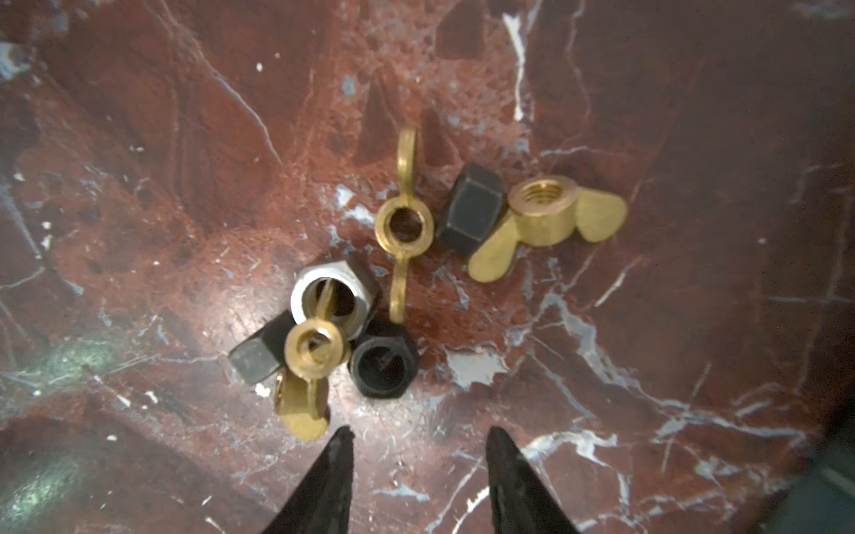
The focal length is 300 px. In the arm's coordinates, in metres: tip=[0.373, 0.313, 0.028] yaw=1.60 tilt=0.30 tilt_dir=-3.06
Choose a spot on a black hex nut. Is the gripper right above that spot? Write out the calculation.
Black hex nut: at (381, 366)
Where the gripper would land: (422, 407)
Offset right in the picture ≈ -0.013 m
Offset up in the picture ≈ 0.018 m
Picture right, in the arm's axes = (cos(yaw), sin(yaw)) = (cos(1.60), sin(1.60)) = (-0.029, 1.000)
Picture up, in the arm's axes = (-sin(yaw), cos(yaw)) = (-1.000, -0.029)
Move = offset right × picture right + offset up × picture up = -0.013 × (-0.029, 1.000) + 0.018 × (-1.000, -0.029) = (-0.018, -0.014) m
New position = tip + move = (0.373, 0.313) + (-0.018, -0.014) = (0.355, 0.299) m
Distance to move = √((-0.018)² + (-0.014)²) = 0.023 m
Lined up (within 0.02 m)? 0.023 ≥ 0.02, so no
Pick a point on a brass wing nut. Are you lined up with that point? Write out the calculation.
Brass wing nut: at (315, 345)
Where the gripper would land: (422, 407)
Offset right in the picture ≈ -0.030 m
Offset up in the picture ≈ 0.032 m
Picture right, in the arm's axes = (cos(yaw), sin(yaw)) = (cos(1.60), sin(1.60)) = (-0.029, 1.000)
Picture up, in the arm's axes = (-sin(yaw), cos(yaw)) = (-1.000, -0.029)
Move = offset right × picture right + offset up × picture up = -0.030 × (-0.029, 1.000) + 0.032 × (-1.000, -0.029) = (-0.031, -0.031) m
New position = tip + move = (0.373, 0.313) + (-0.031, -0.031) = (0.342, 0.282) m
Distance to move = √((-0.031)² + (-0.031)²) = 0.044 m
Lined up (within 0.02 m)? 0.044 ≥ 0.02, so no
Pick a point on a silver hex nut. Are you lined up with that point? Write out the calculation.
Silver hex nut: at (330, 297)
Where the gripper would land: (422, 407)
Offset right in the picture ≈ -0.027 m
Offset up in the picture ≈ 0.043 m
Picture right, in the arm's axes = (cos(yaw), sin(yaw)) = (cos(1.60), sin(1.60)) = (-0.029, 1.000)
Picture up, in the arm's axes = (-sin(yaw), cos(yaw)) = (-1.000, -0.029)
Move = offset right × picture right + offset up × picture up = -0.027 × (-0.029, 1.000) + 0.043 × (-1.000, -0.029) = (-0.042, -0.028) m
New position = tip + move = (0.373, 0.313) + (-0.042, -0.028) = (0.331, 0.285) m
Distance to move = √((-0.042)² + (-0.028)²) = 0.050 m
Lined up (within 0.02 m)? 0.050 ≥ 0.02, so no
